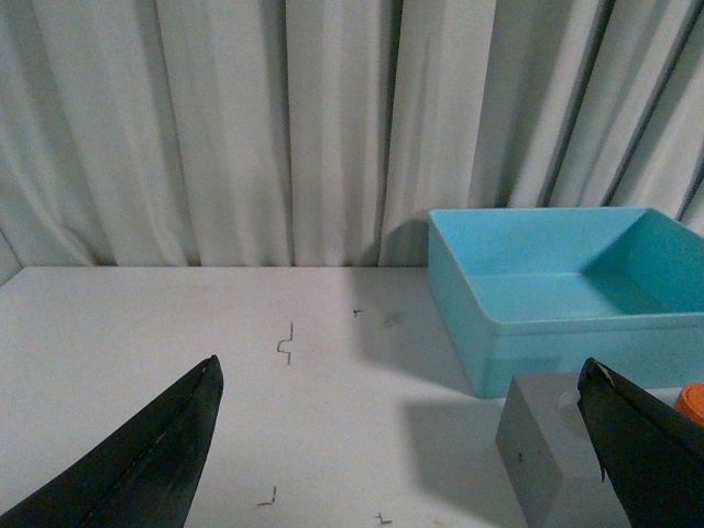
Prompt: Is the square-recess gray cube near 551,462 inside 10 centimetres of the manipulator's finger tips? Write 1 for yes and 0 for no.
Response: 0

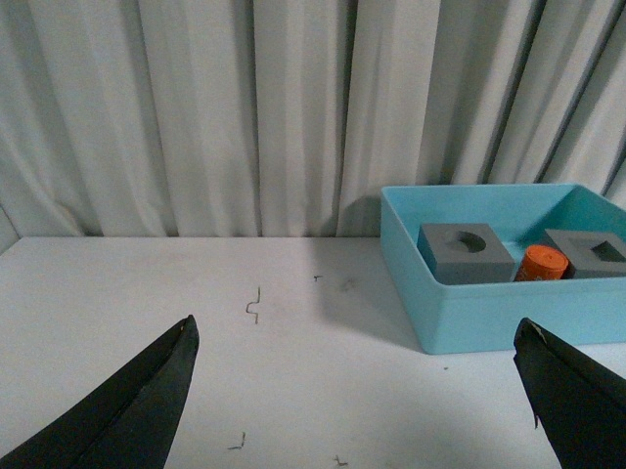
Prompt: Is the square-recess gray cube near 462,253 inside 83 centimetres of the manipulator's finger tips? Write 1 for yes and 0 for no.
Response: 1

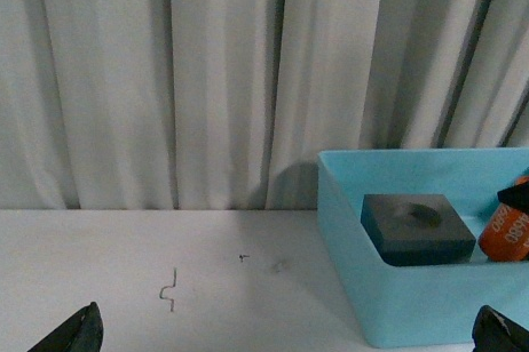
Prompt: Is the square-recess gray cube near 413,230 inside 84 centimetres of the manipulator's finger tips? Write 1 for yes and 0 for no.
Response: 1

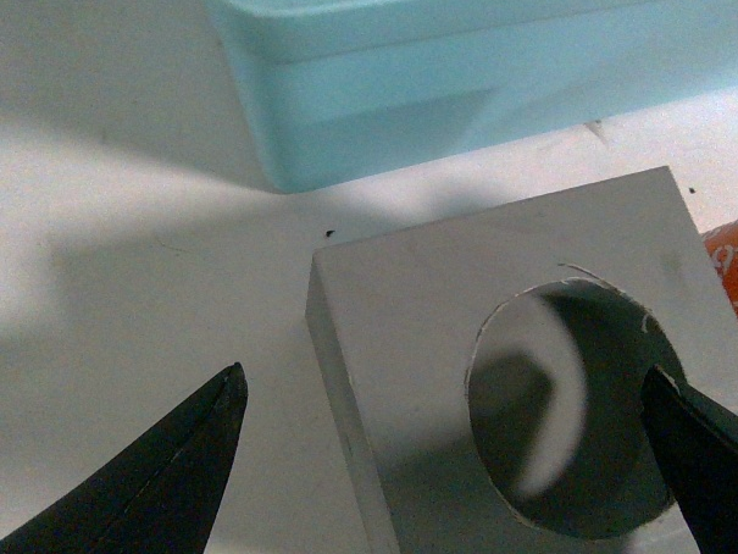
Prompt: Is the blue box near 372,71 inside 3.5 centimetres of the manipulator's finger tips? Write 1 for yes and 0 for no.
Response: 0

